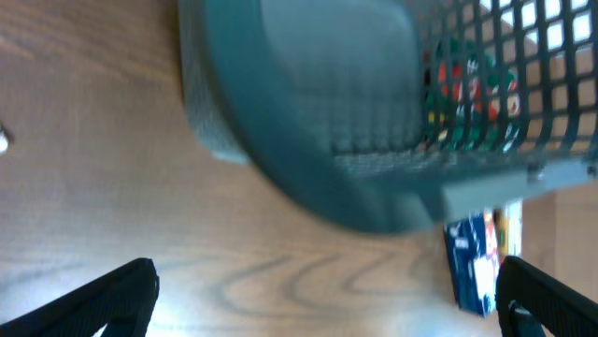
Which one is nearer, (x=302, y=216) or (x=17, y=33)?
(x=17, y=33)

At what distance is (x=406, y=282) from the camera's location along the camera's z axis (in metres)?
0.51

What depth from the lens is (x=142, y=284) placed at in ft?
0.29

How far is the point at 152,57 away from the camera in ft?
1.05

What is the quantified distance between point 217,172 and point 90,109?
137 mm

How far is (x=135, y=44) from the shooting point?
1.020 ft

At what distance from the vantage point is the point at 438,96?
0.47 metres

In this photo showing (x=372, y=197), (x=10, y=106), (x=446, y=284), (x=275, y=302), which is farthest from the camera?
(x=446, y=284)

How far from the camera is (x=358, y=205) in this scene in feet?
0.32

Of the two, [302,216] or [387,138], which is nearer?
[302,216]

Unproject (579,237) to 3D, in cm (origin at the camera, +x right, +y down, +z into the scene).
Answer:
(70.6, 17.3, 76.2)

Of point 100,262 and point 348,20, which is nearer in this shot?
point 100,262

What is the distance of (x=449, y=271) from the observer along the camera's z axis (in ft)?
1.86

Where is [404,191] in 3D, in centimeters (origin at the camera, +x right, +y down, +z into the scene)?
(3.7, 0.8, 10.9)

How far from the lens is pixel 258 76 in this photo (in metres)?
0.09

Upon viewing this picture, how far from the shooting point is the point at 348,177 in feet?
0.32

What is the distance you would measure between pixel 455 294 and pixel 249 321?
40.9 centimetres

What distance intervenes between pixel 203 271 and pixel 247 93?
11.89 inches

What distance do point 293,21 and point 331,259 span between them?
31.9 centimetres

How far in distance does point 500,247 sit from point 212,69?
2.366ft

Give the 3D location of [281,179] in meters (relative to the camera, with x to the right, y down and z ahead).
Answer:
(-0.006, 0.003, 0.088)

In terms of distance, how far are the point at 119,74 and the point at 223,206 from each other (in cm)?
17.4

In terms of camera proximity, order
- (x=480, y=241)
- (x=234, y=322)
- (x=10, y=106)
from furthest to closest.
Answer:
(x=480, y=241) > (x=234, y=322) > (x=10, y=106)
